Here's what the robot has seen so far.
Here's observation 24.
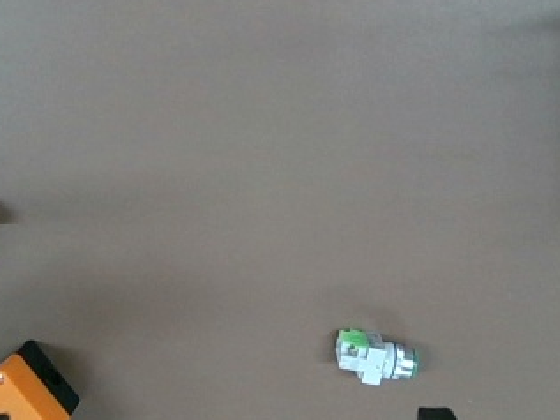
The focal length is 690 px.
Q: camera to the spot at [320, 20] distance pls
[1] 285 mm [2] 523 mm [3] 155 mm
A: [2]
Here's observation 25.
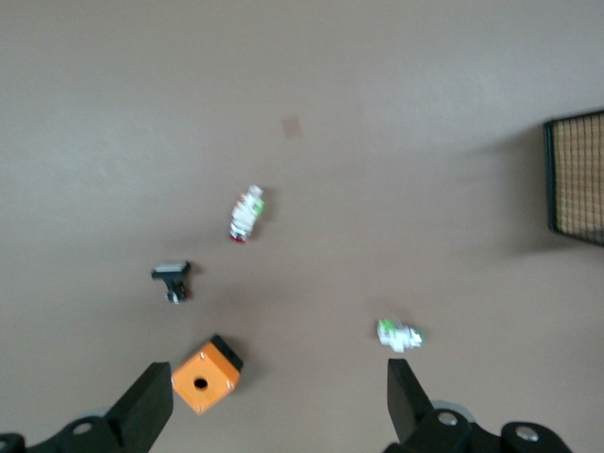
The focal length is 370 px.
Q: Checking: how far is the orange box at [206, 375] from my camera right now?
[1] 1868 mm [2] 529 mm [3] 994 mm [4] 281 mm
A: [2]
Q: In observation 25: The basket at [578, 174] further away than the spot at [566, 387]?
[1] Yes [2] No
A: [2]
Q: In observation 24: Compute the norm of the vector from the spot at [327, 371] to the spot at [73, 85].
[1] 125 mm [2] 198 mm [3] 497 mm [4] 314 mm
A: [4]
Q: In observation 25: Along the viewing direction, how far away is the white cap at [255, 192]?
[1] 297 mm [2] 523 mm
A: [2]
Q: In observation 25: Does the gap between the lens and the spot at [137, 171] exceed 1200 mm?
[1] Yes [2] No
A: [2]
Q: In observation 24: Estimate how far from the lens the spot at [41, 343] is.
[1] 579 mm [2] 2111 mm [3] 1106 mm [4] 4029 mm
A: [1]
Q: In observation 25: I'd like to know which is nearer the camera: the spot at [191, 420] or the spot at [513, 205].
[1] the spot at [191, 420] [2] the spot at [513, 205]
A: [2]
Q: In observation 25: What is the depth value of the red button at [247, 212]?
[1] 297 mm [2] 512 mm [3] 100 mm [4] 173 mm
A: [2]
